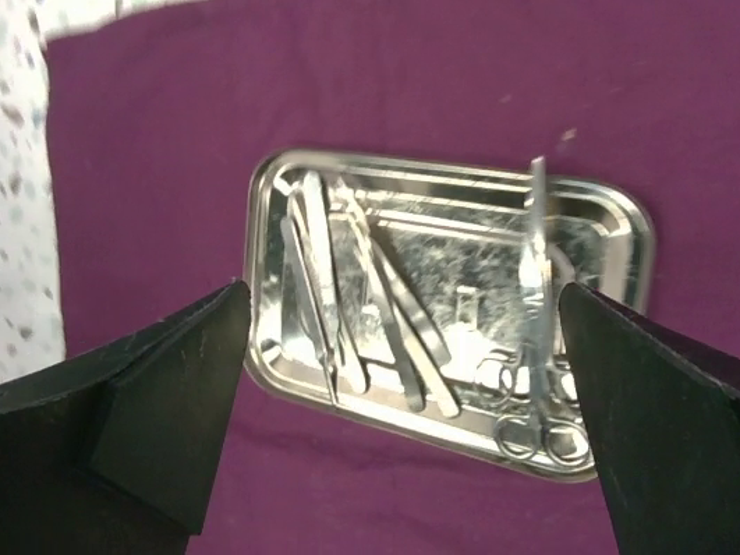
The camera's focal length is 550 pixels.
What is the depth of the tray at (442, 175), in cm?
33.4
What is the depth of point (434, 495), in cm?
33.6
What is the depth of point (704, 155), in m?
0.27
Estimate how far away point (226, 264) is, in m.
0.39
